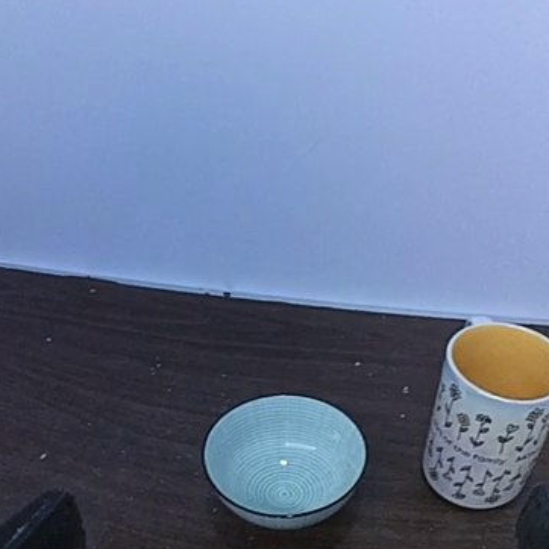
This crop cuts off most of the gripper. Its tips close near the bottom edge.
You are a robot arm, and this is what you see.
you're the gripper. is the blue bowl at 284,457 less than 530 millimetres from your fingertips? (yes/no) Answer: Yes
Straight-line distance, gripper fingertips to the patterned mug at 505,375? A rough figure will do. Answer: Around 312 millimetres
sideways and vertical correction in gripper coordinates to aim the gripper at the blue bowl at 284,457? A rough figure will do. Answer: 6 millimetres left, 211 millimetres down
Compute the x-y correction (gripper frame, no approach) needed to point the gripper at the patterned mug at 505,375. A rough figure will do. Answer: 160 millimetres right, 142 millimetres down
